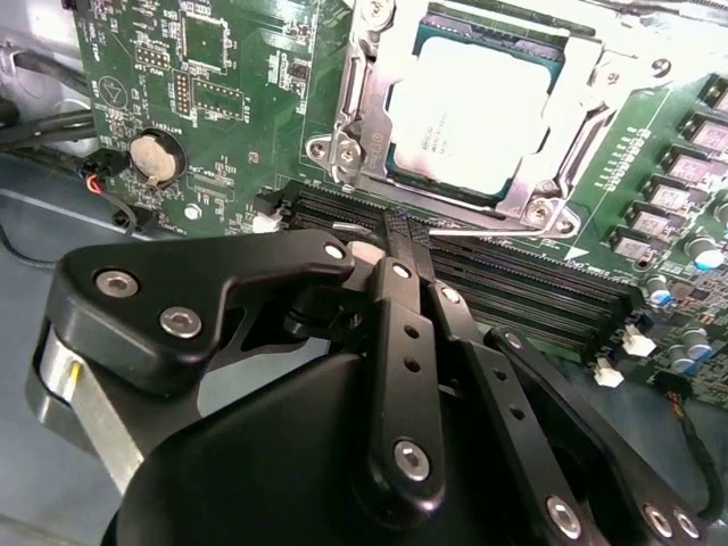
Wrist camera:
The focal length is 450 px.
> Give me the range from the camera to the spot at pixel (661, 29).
Approximately 11.9 centimetres
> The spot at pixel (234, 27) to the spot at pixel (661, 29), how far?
Approximately 12.6 centimetres
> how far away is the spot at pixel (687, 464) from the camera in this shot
Approximately 17.0 centimetres
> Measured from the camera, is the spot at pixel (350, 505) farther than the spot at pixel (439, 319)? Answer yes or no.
No
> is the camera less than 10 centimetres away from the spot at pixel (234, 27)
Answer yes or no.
No
